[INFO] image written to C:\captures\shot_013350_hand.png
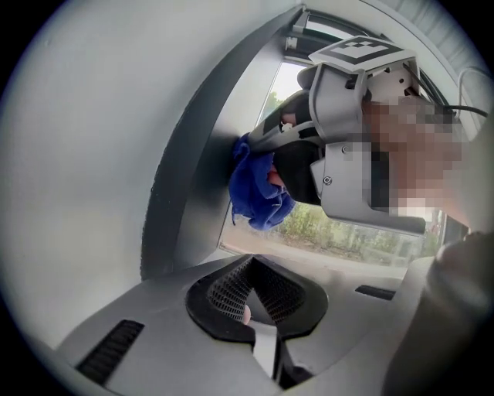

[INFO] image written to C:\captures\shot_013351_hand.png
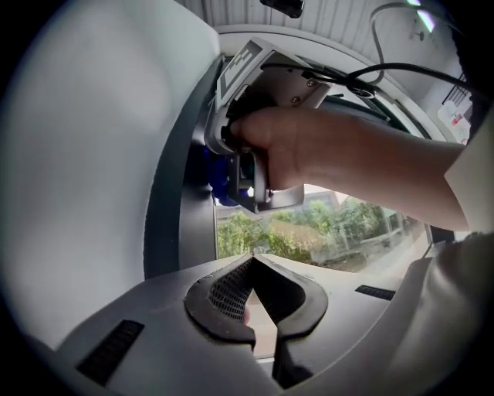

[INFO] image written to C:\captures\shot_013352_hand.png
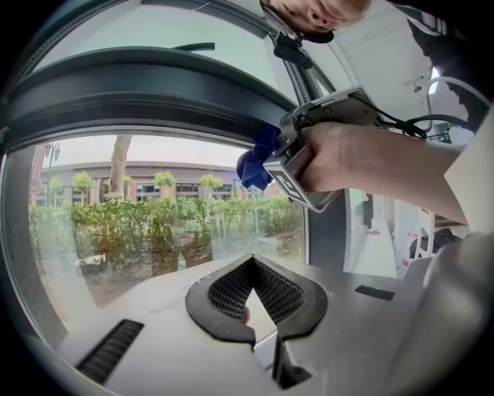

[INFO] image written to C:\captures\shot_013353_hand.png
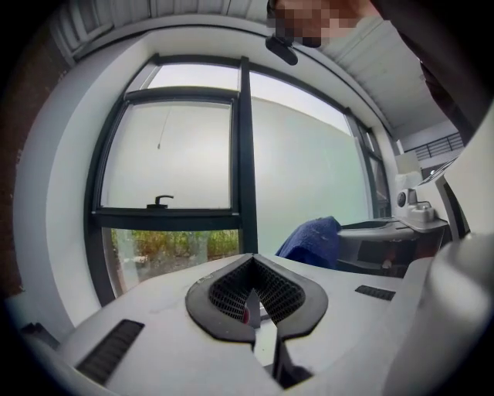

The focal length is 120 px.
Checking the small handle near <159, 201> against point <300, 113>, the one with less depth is the small handle near <159, 201>.
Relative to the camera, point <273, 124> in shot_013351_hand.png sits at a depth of 3.8 inches.
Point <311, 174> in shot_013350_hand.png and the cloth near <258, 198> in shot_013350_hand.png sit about 2.8 inches from each other.
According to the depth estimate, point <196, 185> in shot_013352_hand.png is 8.5 inches from the camera.
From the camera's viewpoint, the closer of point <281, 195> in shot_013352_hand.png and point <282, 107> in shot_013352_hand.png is point <282, 107> in shot_013352_hand.png.
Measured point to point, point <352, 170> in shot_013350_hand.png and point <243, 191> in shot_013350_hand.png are 4.8 inches apart.
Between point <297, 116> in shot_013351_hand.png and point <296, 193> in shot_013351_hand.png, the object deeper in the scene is point <296, 193> in shot_013351_hand.png.
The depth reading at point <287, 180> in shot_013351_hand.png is 4.4 inches.
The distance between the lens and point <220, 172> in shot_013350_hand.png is 5.3 inches.
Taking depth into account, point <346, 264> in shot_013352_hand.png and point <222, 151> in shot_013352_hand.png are 17.9 inches apart.
